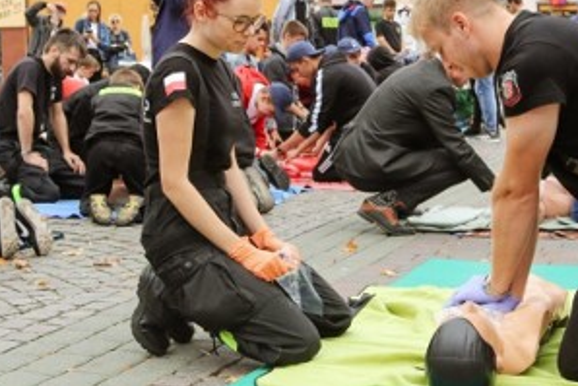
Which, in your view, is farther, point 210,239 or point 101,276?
point 101,276

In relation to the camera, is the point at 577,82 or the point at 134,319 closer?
the point at 577,82

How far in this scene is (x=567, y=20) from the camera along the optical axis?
4079mm

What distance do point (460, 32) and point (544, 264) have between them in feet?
9.83

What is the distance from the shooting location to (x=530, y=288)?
4601mm

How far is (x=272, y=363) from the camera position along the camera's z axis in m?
4.55

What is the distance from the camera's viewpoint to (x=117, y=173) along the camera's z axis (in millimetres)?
8998

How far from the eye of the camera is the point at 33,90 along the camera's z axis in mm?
9416

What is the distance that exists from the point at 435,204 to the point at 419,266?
2946 mm

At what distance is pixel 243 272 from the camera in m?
4.68

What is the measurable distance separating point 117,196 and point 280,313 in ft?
15.3

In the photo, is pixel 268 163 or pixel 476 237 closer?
pixel 476 237

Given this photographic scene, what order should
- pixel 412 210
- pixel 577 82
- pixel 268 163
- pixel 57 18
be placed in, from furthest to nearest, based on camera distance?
pixel 57 18, pixel 268 163, pixel 412 210, pixel 577 82

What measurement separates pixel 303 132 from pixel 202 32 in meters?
7.56

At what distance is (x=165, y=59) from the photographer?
15.4 ft

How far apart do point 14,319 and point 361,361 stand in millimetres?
1858

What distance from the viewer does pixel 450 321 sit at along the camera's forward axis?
4.07 m

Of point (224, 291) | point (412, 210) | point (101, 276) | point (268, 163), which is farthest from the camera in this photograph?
point (268, 163)

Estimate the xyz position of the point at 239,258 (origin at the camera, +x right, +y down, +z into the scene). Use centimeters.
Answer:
(-18, 24, 466)

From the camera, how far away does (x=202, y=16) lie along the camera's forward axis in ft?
15.5

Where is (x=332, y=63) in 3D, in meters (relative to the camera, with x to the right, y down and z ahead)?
(0.39, -1.15, 11.09)

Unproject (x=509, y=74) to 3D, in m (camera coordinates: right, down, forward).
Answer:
(0.68, -0.37, 3.86)

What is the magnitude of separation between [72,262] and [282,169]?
3767 mm
